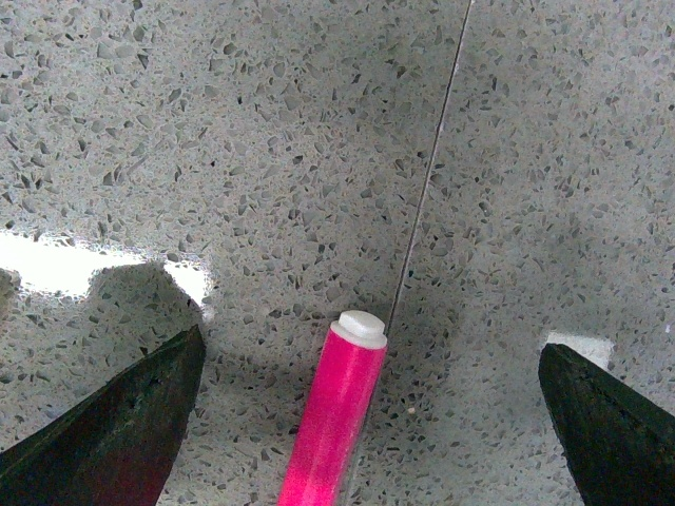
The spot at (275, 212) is 0.0 cm above the floor.
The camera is 10.2 cm above the floor.
